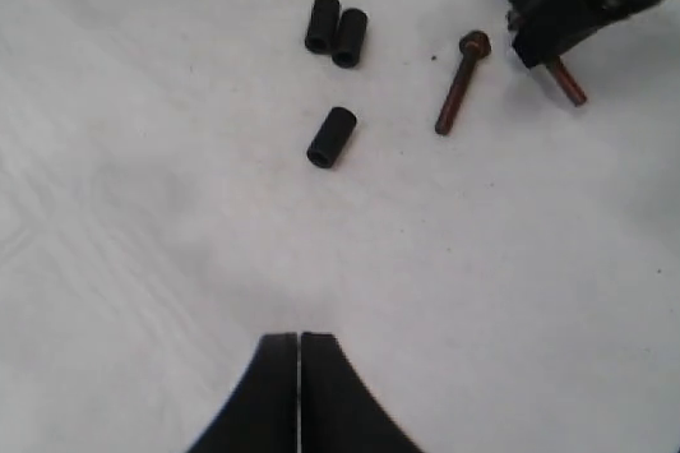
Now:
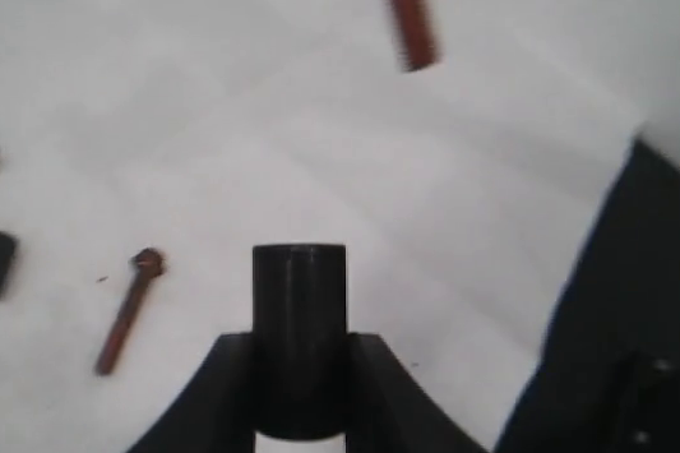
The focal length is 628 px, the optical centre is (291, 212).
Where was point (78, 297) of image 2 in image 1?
[416, 71]
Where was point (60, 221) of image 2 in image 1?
[397, 6]
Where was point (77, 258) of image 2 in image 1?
[412, 38]
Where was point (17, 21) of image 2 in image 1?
out of view
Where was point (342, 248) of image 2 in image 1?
moved
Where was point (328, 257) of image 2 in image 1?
moved
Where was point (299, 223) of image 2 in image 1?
hidden
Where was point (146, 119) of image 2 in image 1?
out of view
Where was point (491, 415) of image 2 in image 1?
out of view
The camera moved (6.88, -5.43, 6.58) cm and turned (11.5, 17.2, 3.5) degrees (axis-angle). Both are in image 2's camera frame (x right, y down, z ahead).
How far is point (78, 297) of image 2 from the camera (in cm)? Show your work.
Same point in image 1: (416, 71)
Lens distortion: small
With the camera's turn undone = (416, 71) rotated by (-11.5, -17.2, -3.5) degrees = (220, 200)
Parallax in x = 220 - 78 = 142 px
Pixels from centre = 220 - 291 = -71 px
Depth = (focal length × move right - pixels from centre × move ahead) / parallax = (628 × 6.88 - (-71) × 6.58) / 142 = (4320.64 - (-467.18)) / 142 = 4787.82 / 142 = 33.7 cm
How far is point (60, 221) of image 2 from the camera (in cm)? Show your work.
Same point in image 1: (397, 6)
Lens distortion: small
With the camera's turn undone = (397, 6) rotated by (-11.5, -17.2, -3.5) degrees = (198, 140)
Parallax in x = 198 - 60 = 138 px
Pixels from centre = 198 - 291 = -93 px
Depth = (focal length × move right - pixels from centre × move ahead) / parallax = (628 × 6.88 - (-93) × 6.58) / 138 = (4320.64 - (-611.94)) / 138 = 4932.58 / 138 = 35.7 cm
